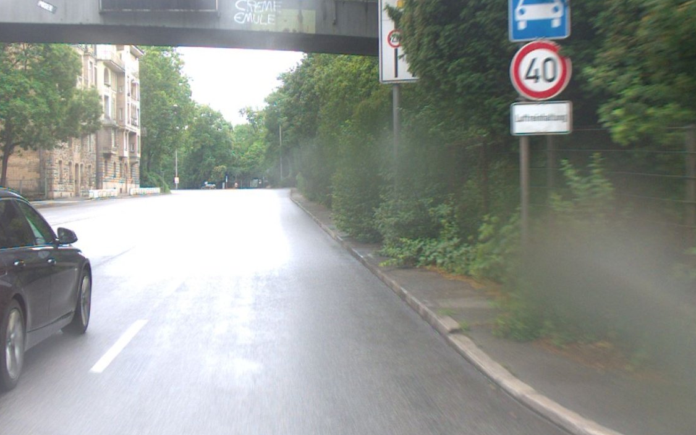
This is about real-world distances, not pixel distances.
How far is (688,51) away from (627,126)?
81 cm

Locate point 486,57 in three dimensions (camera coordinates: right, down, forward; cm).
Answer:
(163, -180, 1185)

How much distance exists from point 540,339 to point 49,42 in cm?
1663

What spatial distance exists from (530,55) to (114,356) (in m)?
5.16

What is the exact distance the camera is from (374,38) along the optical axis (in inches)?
857

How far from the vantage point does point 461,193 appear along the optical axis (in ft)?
51.9

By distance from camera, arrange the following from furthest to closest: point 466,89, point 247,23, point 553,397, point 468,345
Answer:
point 247,23, point 466,89, point 468,345, point 553,397

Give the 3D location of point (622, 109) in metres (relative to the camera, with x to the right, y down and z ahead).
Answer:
(2.55, -0.97, 9.46)

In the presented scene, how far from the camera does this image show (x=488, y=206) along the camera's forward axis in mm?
14228

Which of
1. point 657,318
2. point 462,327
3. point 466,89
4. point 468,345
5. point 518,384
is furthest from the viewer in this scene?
point 466,89

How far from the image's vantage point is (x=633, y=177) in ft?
37.5

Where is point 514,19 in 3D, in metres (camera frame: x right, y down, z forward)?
(1.76, -1.99, 10.60)

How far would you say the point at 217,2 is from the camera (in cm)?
2051

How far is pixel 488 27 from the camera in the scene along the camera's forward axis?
11530 millimetres

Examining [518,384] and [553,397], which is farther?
[518,384]

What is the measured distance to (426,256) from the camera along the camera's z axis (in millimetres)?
16492

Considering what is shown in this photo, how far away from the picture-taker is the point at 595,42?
1126 cm

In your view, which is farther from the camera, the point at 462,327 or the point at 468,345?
the point at 462,327

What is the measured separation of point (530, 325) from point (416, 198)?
315 inches

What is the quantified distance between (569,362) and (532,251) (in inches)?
112

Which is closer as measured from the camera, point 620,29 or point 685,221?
point 620,29

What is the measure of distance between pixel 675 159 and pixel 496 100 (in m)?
2.47

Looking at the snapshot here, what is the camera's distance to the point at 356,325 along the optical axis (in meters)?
11.2
